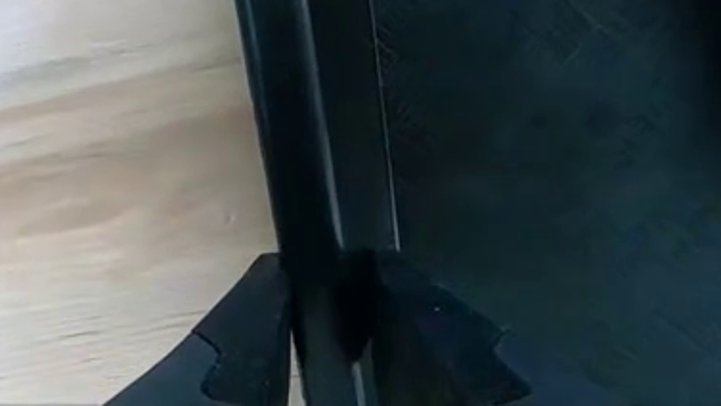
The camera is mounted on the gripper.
[INFO] sensor-to-spot at pixel column 622, row 29 distance: 11.8 centimetres
[INFO] the spot at pixel column 505, row 6–the spot at pixel column 81, row 159 distance: 7.8 centimetres
[INFO] the spot at pixel column 400, row 148 distance to camera: 11.2 centimetres
[INFO] the spot at pixel column 14, row 226 to the spot at pixel column 295, row 284 straight line: 4.9 centimetres
[INFO] the spot at pixel column 81, row 159 z-depth: 9.5 centimetres
